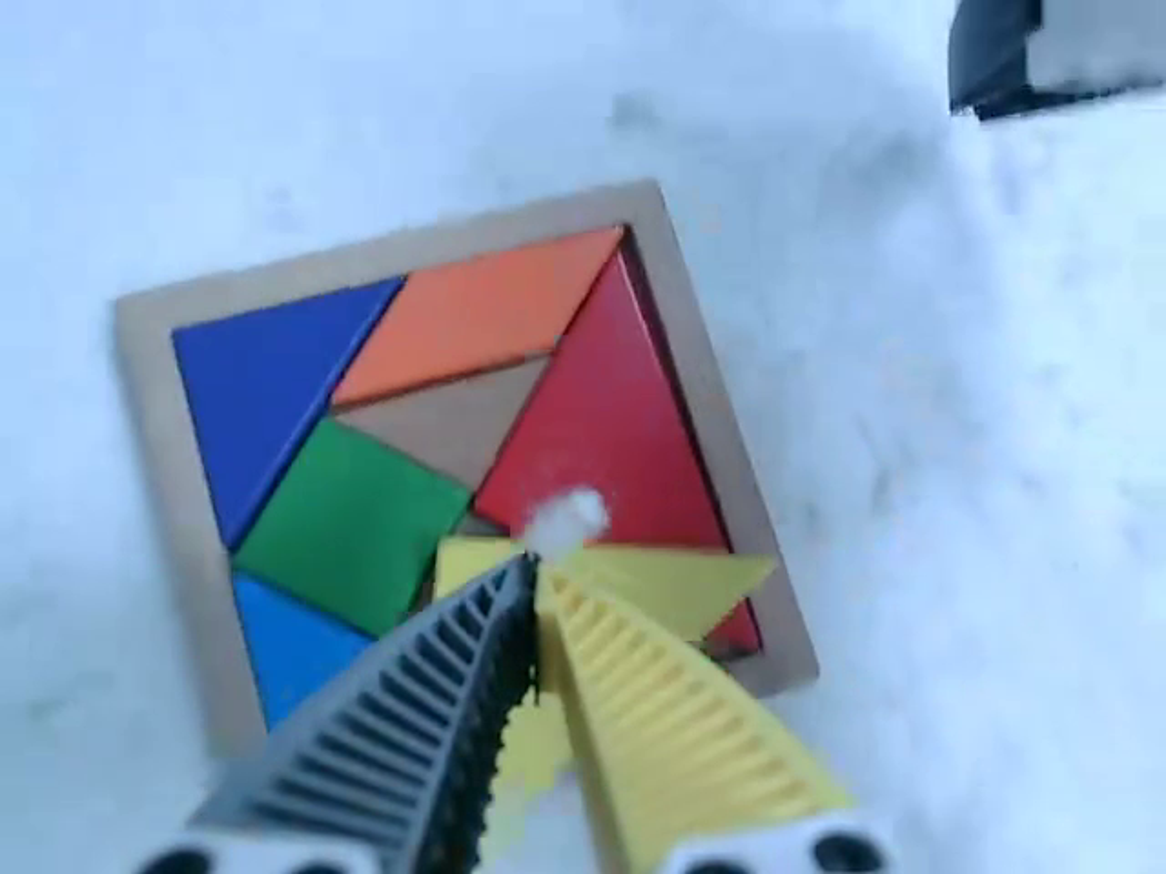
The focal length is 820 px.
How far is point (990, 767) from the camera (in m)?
0.182
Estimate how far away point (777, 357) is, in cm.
19.4
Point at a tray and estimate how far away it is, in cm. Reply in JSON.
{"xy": [720, 390], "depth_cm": 18.3}
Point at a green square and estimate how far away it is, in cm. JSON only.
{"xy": [356, 519], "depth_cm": 16.8}
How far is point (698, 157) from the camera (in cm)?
20.2
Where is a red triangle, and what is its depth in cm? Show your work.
Position in the image: (602, 419)
Edge pixels: (495, 462), (674, 399)
Size in pixels = √((674 - 495)² + (462 - 399)²) = 190 px
Actual size ≈ 4.2 cm
Depth = focal length · actual size / size in pixels = 820 · 4.2 / 190 = 18.1 cm
